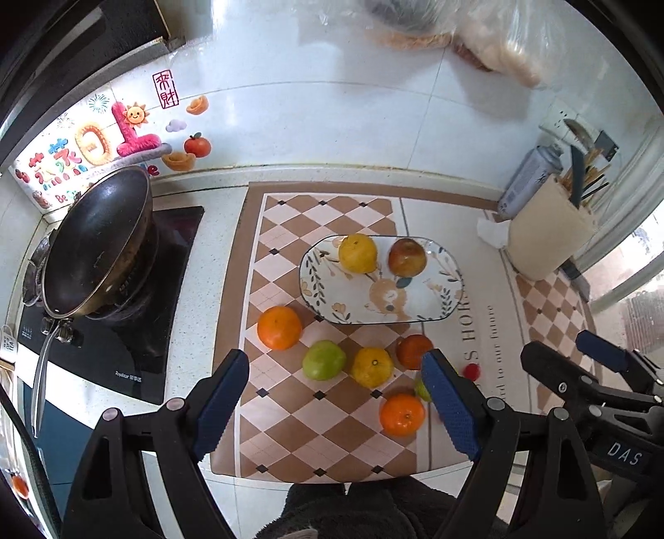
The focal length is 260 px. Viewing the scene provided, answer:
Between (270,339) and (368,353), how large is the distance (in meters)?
0.131

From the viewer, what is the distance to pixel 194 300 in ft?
1.261

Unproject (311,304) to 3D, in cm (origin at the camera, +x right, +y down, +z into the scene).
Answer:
(-3.2, 3.3, 36.5)

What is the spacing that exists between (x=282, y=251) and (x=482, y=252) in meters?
0.399

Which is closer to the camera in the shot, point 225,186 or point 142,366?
point 142,366

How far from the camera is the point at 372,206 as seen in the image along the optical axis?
0.494 meters

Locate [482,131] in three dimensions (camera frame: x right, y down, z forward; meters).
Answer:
(0.296, -0.299, 0.377)

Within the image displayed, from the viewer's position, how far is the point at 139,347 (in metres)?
0.334

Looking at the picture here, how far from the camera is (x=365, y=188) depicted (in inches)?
20.27

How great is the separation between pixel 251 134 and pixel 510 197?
0.578 m

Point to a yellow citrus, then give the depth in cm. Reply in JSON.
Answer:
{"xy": [372, 367], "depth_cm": 30.5}

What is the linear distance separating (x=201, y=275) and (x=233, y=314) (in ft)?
0.330

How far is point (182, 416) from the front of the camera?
0.214ft

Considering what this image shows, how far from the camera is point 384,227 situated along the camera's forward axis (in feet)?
1.546

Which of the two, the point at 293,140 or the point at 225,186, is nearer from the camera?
the point at 293,140

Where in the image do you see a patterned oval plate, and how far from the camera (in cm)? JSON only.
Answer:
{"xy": [415, 298], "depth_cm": 40.1}

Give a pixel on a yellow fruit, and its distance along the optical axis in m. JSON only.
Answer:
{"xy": [357, 253], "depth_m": 0.370}

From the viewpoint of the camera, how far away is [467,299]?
1.359 feet

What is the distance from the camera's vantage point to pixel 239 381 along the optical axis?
0.100 meters

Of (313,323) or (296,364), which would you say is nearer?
(296,364)

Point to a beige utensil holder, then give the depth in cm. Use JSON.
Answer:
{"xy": [548, 232], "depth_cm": 34.6}

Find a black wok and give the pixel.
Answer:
(97, 240)

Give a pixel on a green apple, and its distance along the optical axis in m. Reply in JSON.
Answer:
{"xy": [323, 360], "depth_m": 0.315}
